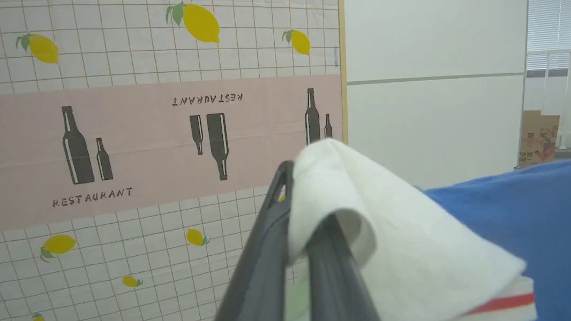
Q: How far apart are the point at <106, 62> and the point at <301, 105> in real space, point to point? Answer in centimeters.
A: 48 cm
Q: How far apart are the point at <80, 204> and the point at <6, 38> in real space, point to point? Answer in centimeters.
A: 40 cm
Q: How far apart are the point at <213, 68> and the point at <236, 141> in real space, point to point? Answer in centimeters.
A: 19 cm
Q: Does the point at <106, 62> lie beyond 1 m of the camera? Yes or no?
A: No
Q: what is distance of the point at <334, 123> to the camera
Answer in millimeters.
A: 760 mm
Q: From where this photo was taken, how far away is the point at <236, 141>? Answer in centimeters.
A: 70 cm
